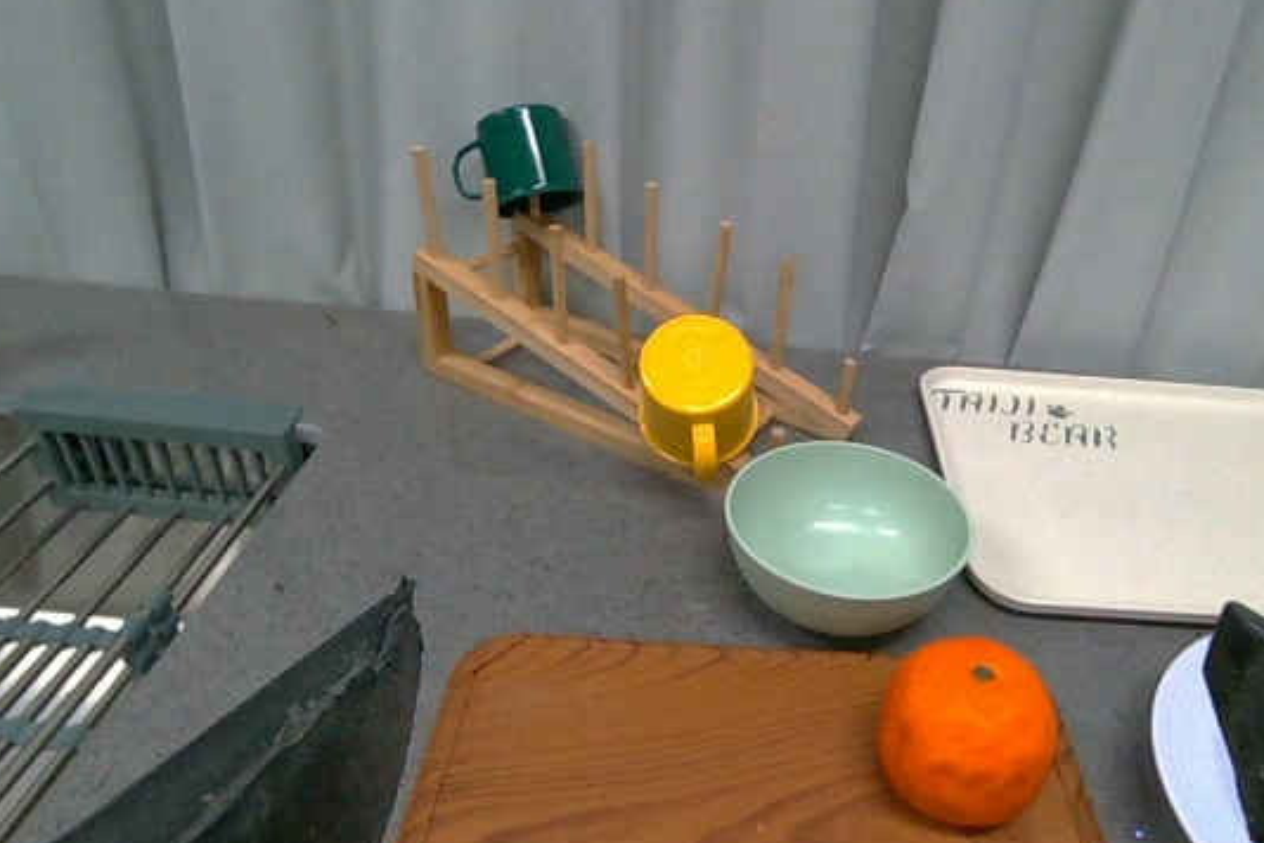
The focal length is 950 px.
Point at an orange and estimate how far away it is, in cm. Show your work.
Position in the image: (969, 725)
Edges: (943, 821), (994, 643)
Span in pixels = sqrt((994 - 943)^2 + (821 - 643)^2) = 185 px
True span: about 7.7 cm
Distance from the camera = focal length * true span / span in pixels = 950 * 7.7 / 185 = 39.5 cm
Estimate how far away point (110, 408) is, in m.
0.661
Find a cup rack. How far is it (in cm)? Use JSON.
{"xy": [507, 311], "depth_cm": 65.6}
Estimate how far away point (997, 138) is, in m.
0.690
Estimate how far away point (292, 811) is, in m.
0.074
